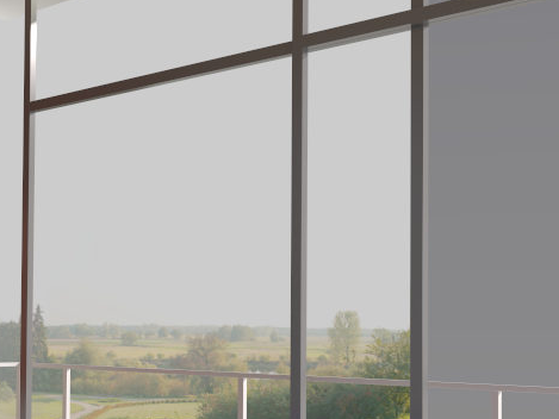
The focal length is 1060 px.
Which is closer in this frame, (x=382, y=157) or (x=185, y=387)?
(x=185, y=387)

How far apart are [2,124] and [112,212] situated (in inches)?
119

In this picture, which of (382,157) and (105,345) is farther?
(382,157)

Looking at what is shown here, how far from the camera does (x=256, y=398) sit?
23002mm

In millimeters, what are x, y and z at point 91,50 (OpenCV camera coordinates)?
(-4099, -3466, 23072)

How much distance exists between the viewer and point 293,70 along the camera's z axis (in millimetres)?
4142

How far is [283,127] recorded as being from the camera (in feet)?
78.1

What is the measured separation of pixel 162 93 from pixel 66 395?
58.3 ft

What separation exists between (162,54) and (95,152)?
8.66 ft

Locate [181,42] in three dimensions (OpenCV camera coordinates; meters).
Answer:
(-2.16, -3.67, 23.51)

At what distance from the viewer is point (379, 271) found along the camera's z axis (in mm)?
23888

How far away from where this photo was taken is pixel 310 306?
23.5m

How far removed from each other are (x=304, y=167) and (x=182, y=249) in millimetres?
19077

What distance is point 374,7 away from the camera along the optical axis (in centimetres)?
2454

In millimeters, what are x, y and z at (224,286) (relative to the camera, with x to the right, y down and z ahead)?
(-1194, 1679, 23111)

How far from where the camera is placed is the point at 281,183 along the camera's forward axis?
77.5ft

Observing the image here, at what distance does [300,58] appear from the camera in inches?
163

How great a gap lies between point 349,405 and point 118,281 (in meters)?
5.79

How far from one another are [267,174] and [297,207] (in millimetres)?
19543

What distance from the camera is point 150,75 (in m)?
4.69
